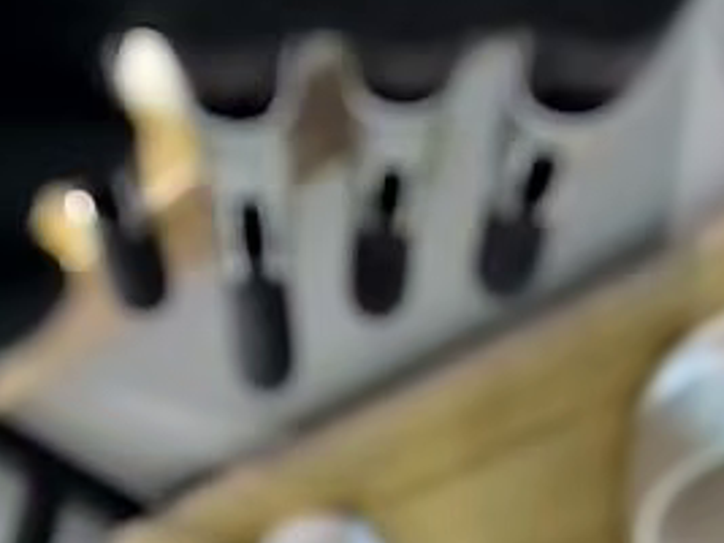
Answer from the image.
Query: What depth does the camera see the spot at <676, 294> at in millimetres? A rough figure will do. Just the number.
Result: 495
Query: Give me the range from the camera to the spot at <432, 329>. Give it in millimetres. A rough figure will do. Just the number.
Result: 592
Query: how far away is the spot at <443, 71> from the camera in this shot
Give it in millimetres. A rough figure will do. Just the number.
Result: 128
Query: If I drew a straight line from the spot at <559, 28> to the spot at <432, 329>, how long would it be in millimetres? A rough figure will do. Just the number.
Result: 500
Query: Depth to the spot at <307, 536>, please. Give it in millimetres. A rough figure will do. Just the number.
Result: 634
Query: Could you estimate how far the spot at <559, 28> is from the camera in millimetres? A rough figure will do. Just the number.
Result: 98
